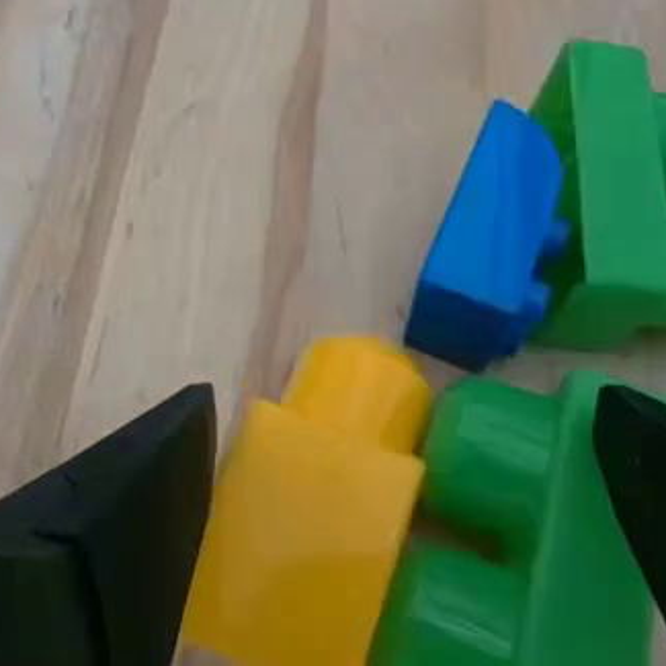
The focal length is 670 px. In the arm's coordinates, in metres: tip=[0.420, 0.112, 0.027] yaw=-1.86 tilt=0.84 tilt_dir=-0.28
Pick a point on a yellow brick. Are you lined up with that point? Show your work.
Yellow brick: pixel (308, 482)
Going straight down, the gripper lands at: (413, 415)
Offset right in the picture: about -0.016 m
Offset up in the picture: about -0.012 m
Picture right, in the arm's axes = (cos(yaw), sin(yaw)) = (cos(-1.86), sin(-1.86)) = (-0.285, -0.958)
Picture up, in the arm's axes = (-sin(yaw), cos(yaw)) = (0.958, -0.285)
Move = offset right * picture right + offset up * picture up = -0.016 * (-0.285, -0.958) + (-0.012) * (0.958, -0.285) = (-0.007, 0.019) m
New position = tip + move = (0.420, 0.112) + (-0.007, 0.019) = (0.413, 0.131) m
Distance to move = sqrt((-0.007)^2 + 0.019^2) = 0.02025 m
Lined up (within 0.02 m)? 0.02025 >= 0.02, so no
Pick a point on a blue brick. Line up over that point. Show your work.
Blue brick: pixel (488, 236)
Going straight down, the gripper lands at: (413, 415)
Offset right in the picture: about 0.013 m
Offset up in the picture: about 0.029 m
Picture right, in the arm's axes = (cos(yaw), sin(yaw)) = (cos(-1.86), sin(-1.86)) = (-0.285, -0.958)
Picture up, in the arm's axes = (-sin(yaw), cos(yaw)) = (0.958, -0.285)
Move = offset right * picture right + offset up * picture up = 0.013 * (-0.285, -0.958) + 0.029 * (0.958, -0.285) = (0.024, -0.021) m
New position = tip + move = (0.420, 0.112) + (0.024, -0.021) = (0.444, 0.091) m
Distance to move = sqrt(0.024^2 + (-0.021)^2) = 0.032 m
Lined up to begin with (within 0.02 m)? 0.032 >= 0.02, so no
